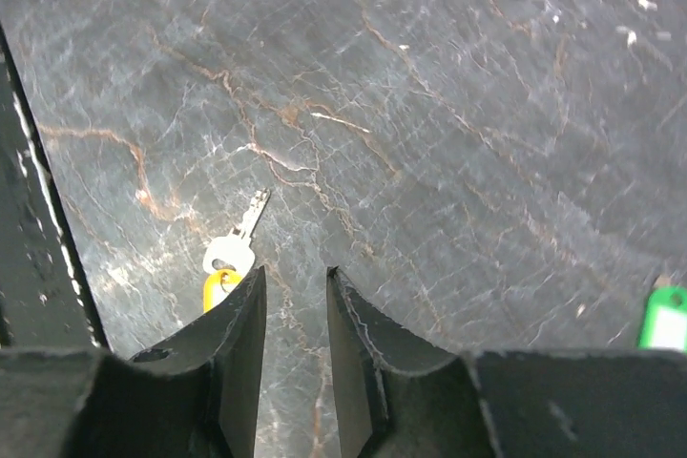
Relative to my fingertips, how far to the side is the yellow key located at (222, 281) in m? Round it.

Left: 0.04 m

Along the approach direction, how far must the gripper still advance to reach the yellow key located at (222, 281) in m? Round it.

About 0.03 m

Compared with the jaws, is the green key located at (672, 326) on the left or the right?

Right

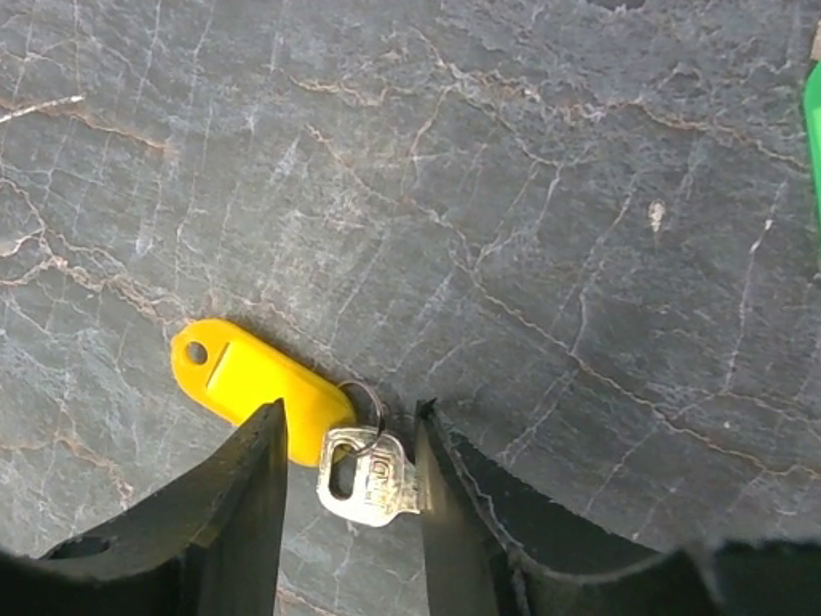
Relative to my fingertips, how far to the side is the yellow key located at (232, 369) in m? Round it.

Left: 0.03 m

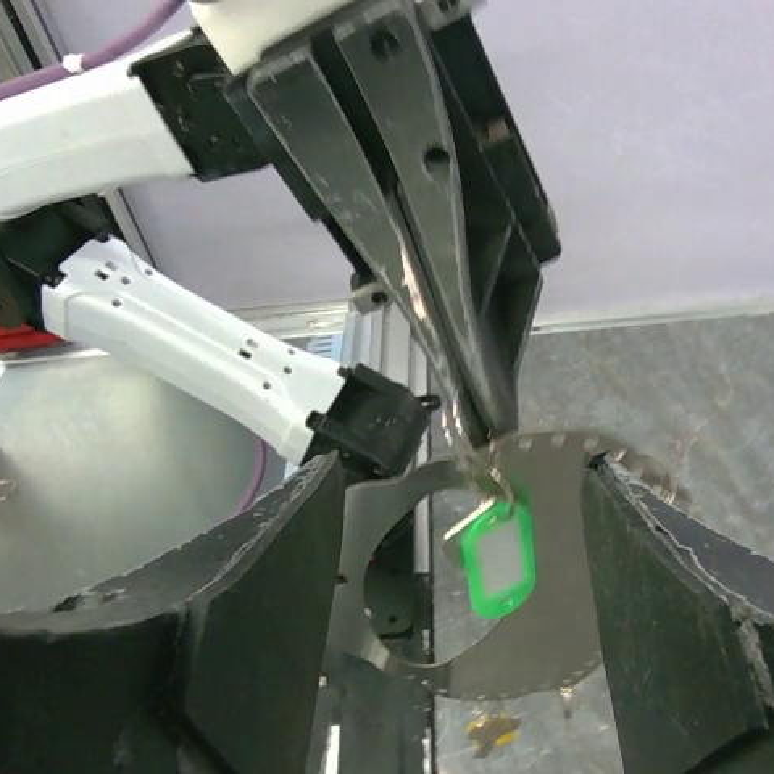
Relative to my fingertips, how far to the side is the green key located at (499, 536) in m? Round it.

Right: 0.01 m

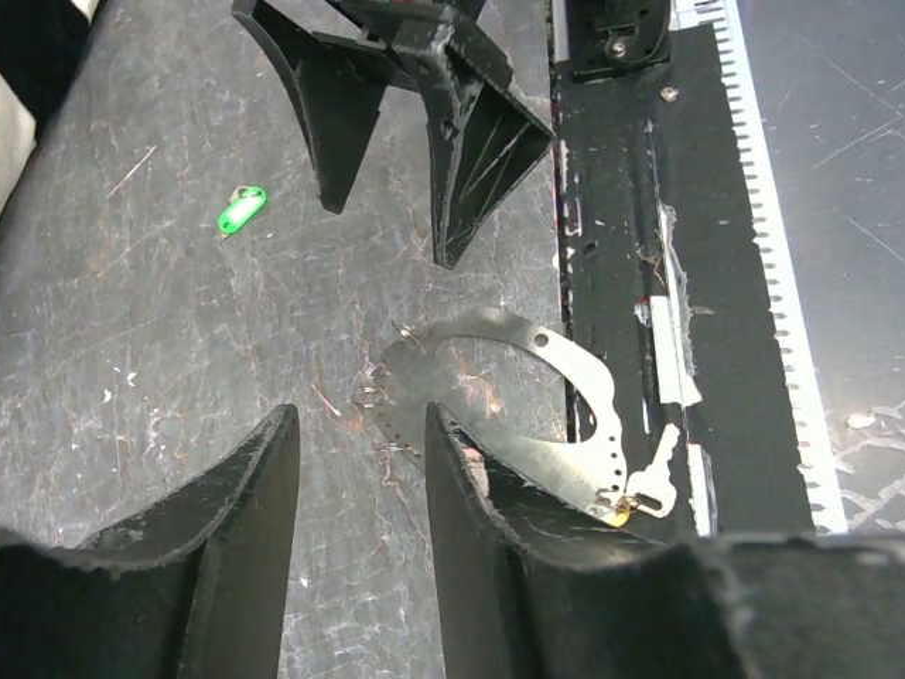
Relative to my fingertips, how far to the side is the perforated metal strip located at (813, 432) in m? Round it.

Right: 0.24 m

